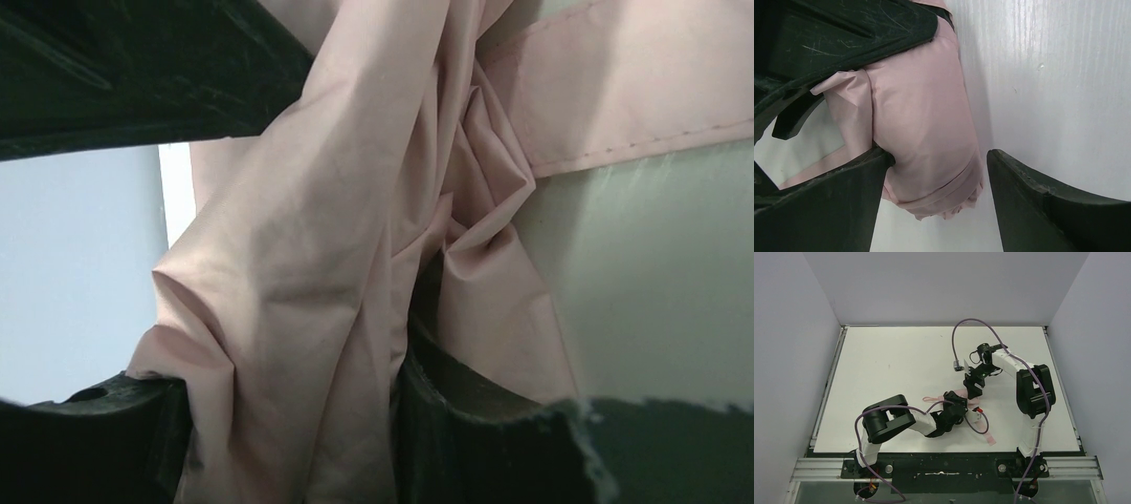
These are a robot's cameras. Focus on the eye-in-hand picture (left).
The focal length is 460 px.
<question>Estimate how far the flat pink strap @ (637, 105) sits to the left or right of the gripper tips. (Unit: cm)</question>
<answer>About 5.7 centimetres to the right, I think.</answer>
